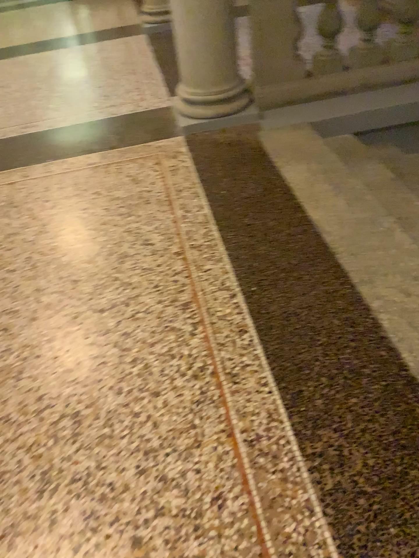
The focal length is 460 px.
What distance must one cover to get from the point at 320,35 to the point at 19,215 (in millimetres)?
2368

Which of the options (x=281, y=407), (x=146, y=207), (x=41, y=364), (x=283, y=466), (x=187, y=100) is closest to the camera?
(x=283, y=466)

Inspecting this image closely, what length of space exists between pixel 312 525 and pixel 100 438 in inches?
27.7

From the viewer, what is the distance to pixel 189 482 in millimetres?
1377

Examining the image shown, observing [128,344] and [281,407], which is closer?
[281,407]

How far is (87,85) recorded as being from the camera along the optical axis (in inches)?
167

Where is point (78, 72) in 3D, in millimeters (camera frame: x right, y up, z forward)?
(-1291, 2001, 4594)

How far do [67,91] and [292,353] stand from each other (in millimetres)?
3521

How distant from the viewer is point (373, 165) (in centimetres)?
287

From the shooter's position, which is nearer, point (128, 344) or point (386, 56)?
point (128, 344)

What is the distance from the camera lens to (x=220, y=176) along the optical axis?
8.82ft

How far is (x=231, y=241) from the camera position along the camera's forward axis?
2.22 metres

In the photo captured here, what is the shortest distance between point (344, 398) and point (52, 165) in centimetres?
242

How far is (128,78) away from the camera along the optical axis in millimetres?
4270

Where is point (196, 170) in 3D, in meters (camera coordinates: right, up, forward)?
(-0.07, 0.62, 2.78)

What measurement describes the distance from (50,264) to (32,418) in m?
0.87

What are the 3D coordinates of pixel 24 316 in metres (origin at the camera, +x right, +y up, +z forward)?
(-0.80, -0.19, 1.99)

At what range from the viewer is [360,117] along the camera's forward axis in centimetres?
318

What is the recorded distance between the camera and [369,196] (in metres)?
2.42

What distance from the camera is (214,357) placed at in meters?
1.72

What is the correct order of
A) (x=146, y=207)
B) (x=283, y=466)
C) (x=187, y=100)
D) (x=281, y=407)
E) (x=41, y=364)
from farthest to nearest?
1. (x=187, y=100)
2. (x=146, y=207)
3. (x=41, y=364)
4. (x=281, y=407)
5. (x=283, y=466)

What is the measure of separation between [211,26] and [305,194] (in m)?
1.26

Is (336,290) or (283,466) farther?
(336,290)
